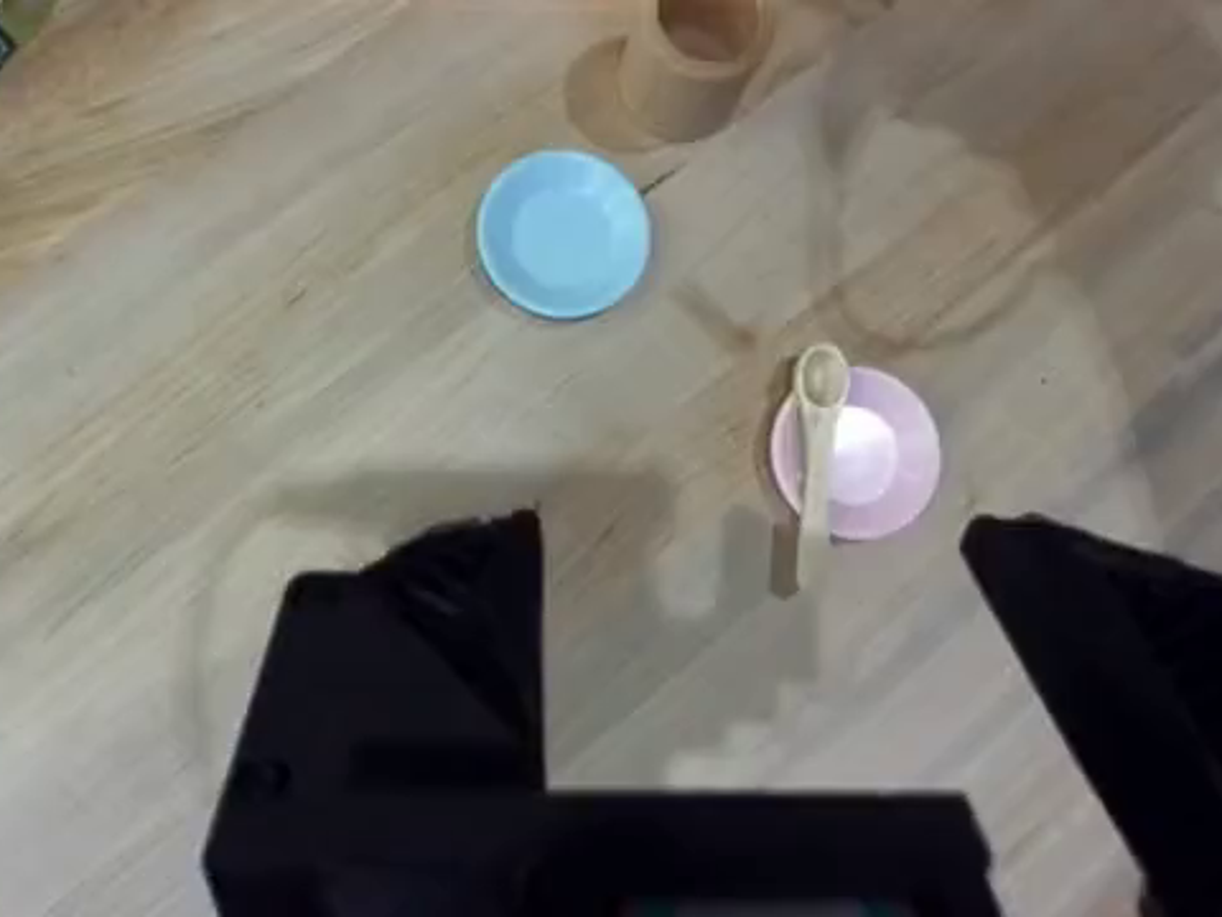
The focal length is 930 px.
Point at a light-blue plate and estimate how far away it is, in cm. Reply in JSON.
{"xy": [563, 230], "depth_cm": 43.0}
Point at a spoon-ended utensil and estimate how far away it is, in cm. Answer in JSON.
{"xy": [813, 459], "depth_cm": 42.1}
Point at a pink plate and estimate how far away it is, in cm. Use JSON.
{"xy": [874, 459], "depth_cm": 42.8}
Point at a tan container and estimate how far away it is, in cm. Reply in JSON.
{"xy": [688, 59], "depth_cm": 38.7}
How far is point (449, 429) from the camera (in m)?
0.418
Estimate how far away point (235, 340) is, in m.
0.414
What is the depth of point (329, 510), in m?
0.409
